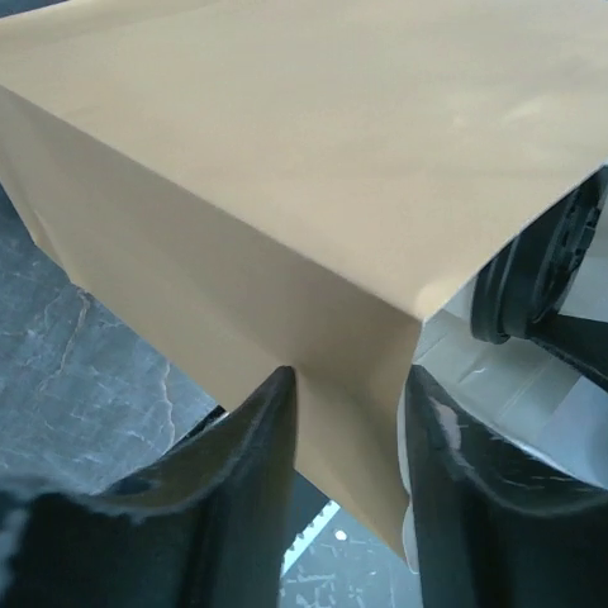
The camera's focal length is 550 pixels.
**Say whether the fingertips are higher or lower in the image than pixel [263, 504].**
In the image, the fingertips appear higher than pixel [263, 504].

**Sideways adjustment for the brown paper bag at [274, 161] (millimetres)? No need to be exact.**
Looks like 18mm to the left.

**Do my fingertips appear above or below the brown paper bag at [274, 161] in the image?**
In the image, the fingertips are below the brown paper bag at [274, 161].

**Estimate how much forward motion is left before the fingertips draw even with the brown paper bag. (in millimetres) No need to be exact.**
Something like 34mm.

